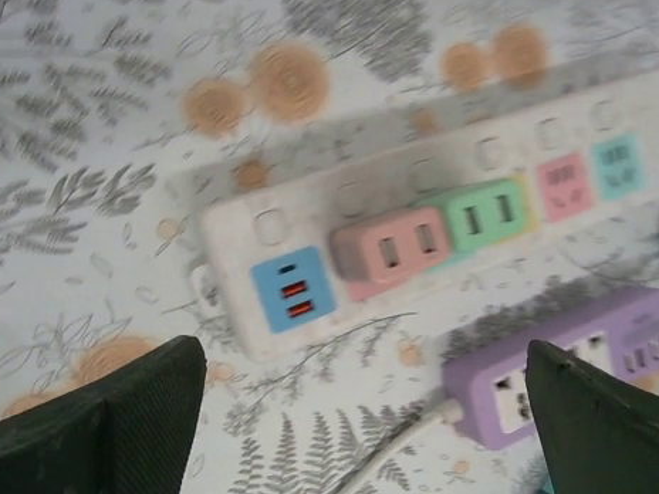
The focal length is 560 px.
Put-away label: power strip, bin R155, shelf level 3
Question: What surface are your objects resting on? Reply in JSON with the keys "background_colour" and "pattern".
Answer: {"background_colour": "white or light grey", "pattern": "grey leaves and orange-tan round shapes"}

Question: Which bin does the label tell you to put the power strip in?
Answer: Bin R155

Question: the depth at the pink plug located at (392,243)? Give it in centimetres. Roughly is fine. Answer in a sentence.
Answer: The pink plug located at (392,243) lies at roughly 23 centimetres from the camera.

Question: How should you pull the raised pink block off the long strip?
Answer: Grip the block firmly by its sides and pull it straight away from the strip while keeping the strip from shifting.

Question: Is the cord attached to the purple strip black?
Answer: No, the cord coming out of the purple strip is white.

